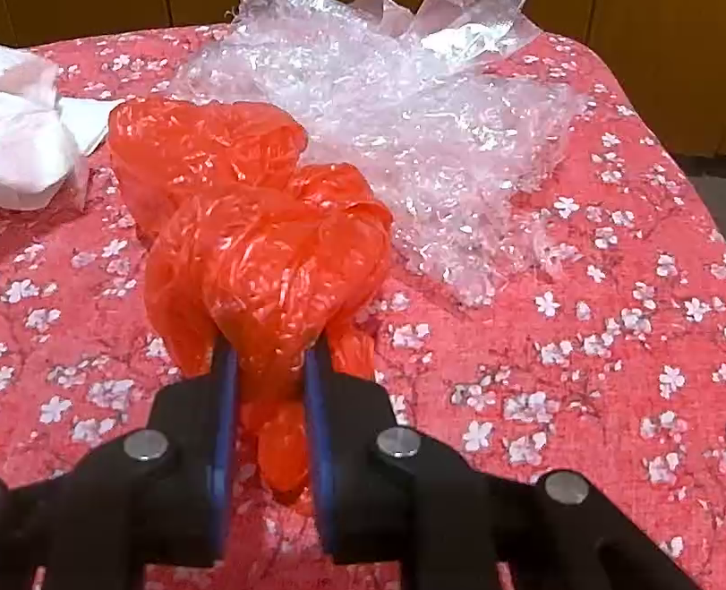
Input: For the log: distance between the surface at column 232, row 241 and the surface at column 545, row 17? (in inches)
Output: 36.0 in
Input: For this image, is the surface at column 651, row 304 less than 4.5 in away from the camera?
Output: No
Input: If I'm looking through this camera, how far away is the surface at column 88, row 11? (in inches)
Output: 33.3 in
Input: Tell me which of the surface at column 232, row 241 and the surface at column 545, row 17 sits nearer to the lens.
Output: The surface at column 232, row 241
Input: Compute the norm of the vector from the surface at column 651, row 304 to the surface at column 88, row 11. (in inches)
Output: 41.5 in
Input: Kindly provide the distance between the surface at column 1, row 273 and the surface at column 258, row 577. (in inches)
Output: 6.2 in
Input: closer one? the surface at column 29, row 461 / the surface at column 1, row 273
Output: The surface at column 29, row 461
Input: Quick one: depth of the surface at column 258, row 577? (in inches)
Output: 5.1 in
